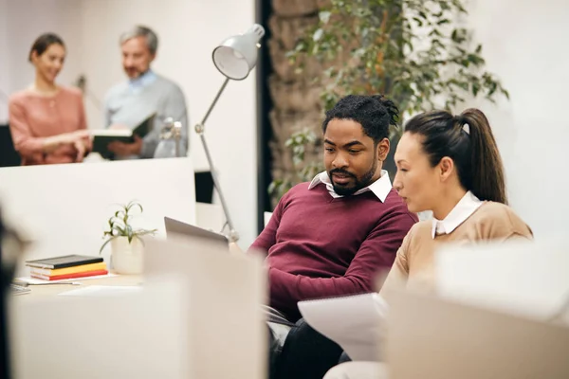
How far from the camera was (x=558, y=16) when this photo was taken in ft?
11.5

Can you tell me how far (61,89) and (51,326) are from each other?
4.30 metres

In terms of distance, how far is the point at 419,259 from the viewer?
193cm

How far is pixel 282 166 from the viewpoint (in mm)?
5316

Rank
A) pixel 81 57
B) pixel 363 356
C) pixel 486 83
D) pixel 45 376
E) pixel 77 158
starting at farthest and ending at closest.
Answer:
pixel 81 57
pixel 77 158
pixel 486 83
pixel 363 356
pixel 45 376

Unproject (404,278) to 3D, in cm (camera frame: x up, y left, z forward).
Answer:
(-23, -31, 201)

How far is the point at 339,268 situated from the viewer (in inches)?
93.8

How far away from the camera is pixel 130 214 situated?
299 cm

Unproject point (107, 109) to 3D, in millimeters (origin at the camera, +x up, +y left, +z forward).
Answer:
(548, 1210, 5359)

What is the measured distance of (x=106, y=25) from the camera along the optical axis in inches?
250

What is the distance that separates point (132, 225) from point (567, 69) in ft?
6.62

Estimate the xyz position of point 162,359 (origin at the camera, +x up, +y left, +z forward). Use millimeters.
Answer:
(-236, 169, 1087)

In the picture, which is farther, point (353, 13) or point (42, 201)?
point (353, 13)

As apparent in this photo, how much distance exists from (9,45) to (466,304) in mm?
6337

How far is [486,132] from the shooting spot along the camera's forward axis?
1.93 m

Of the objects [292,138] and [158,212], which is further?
[292,138]

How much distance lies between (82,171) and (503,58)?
205 centimetres

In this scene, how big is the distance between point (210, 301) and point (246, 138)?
13.5ft

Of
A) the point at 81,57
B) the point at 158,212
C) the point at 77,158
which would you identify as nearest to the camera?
the point at 158,212

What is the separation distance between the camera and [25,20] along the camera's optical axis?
6.67 meters

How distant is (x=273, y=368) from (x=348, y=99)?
882 millimetres

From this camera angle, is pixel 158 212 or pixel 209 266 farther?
pixel 158 212

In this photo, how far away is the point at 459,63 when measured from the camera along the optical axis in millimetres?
3717
